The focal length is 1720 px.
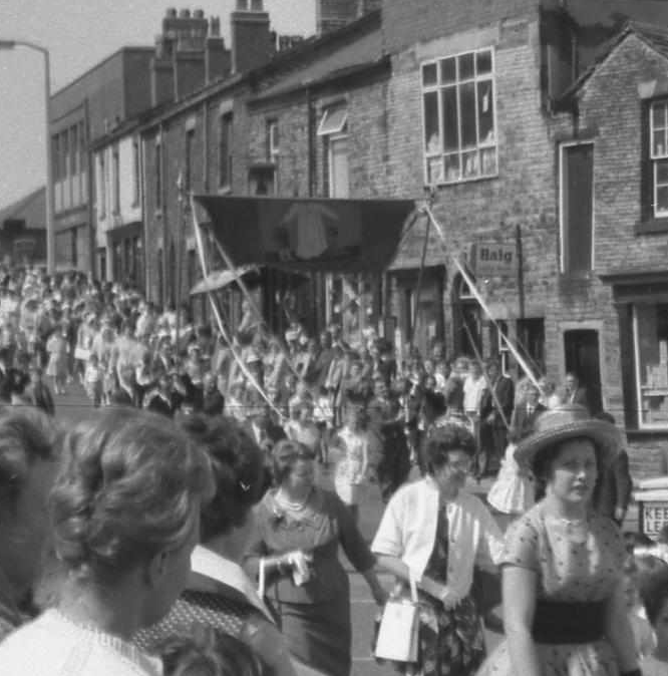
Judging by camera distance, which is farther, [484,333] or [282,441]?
[484,333]

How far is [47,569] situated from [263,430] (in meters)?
11.9

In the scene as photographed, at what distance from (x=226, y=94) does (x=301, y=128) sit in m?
0.78

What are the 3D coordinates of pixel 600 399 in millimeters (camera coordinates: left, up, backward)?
(-2382, -552, -15369)

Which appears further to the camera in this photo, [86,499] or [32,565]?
[32,565]

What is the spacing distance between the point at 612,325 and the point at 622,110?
13.3 ft

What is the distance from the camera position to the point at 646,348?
58.6 ft

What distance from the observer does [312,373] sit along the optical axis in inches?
576

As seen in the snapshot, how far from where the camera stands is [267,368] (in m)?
15.2

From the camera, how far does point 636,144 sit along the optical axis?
1761 centimetres

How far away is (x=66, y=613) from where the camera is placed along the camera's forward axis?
2353mm

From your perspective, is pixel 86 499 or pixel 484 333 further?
pixel 484 333

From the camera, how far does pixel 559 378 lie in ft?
43.9

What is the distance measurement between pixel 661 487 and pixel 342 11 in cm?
1275

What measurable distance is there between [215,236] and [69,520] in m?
6.75

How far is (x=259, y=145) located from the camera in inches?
568

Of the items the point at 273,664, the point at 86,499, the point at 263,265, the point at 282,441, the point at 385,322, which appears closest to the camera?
the point at 86,499

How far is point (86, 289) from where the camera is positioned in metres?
12.3

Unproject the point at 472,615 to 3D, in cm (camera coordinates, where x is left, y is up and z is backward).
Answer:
(-61, -121, -748)

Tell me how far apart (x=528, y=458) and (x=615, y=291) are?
9.82 metres

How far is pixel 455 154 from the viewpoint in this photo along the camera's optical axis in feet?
51.5

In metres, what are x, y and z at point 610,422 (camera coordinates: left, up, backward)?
(-0.87, -0.27, -5.39)

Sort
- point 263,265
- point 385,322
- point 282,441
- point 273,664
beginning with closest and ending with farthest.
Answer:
1. point 273,664
2. point 282,441
3. point 263,265
4. point 385,322
